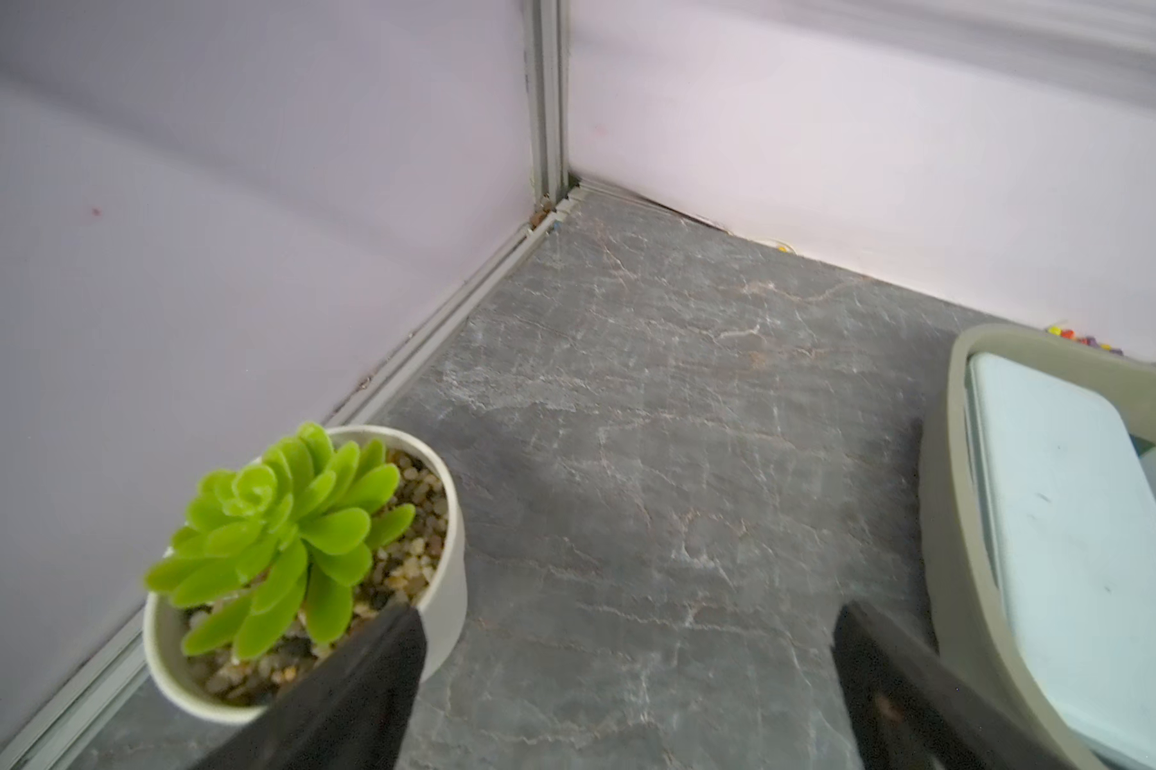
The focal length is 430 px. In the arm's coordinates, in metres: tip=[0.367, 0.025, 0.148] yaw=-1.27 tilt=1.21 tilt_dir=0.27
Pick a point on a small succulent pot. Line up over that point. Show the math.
Small succulent pot: pixel (447, 573)
Where the gripper would land: (590, 716)
Error right in the picture ≈ -0.055 m
Error up in the picture ≈ 0.028 m
Picture right, in the arm's axes = (cos(yaw), sin(yaw)) = (cos(-1.27), sin(-1.27)) = (0.296, -0.955)
Picture up, in the arm's axes = (-sin(yaw), cos(yaw)) = (0.955, 0.296)
Move = error right * picture right + error up * picture up = -0.055 * (0.296, -0.955) + 0.028 * (0.955, 0.296) = (0.010, 0.061) m
Goal = tip + move = (0.367, 0.025) + (0.010, 0.061) = (0.377, 0.086) m
Length of the move = sqrt(0.010^2 + 0.061^2) = 0.062 m
Lined up to begin with (within 0.02 m)? 0.062 >= 0.02, so no
